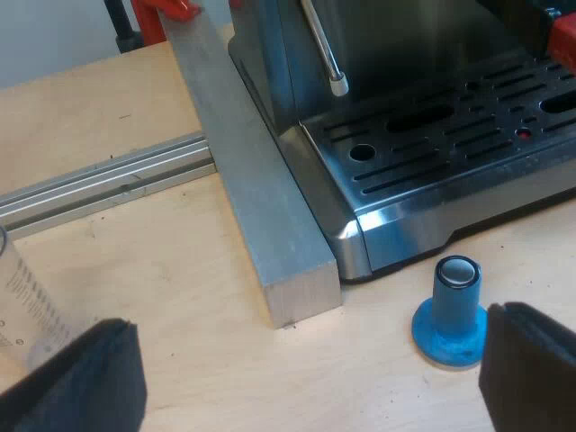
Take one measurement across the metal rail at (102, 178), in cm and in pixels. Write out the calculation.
True size ≈ 4.2 cm
Endpoints: (97, 163), (111, 206)
Size in the image = √((111 - 97)² + (206 - 163)²) = 45 px
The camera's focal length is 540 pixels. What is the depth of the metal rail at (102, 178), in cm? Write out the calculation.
Distance = focal length · true size / size in the image = 540 · 4.2 / 45 = 50.4 cm
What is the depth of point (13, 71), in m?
1.122
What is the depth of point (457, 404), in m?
0.326
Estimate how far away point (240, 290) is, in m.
0.407
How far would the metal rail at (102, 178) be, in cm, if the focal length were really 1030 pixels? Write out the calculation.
Distance = focal length · true size / size in the image = 1030 · 4.2 / 45 = 96.1 cm
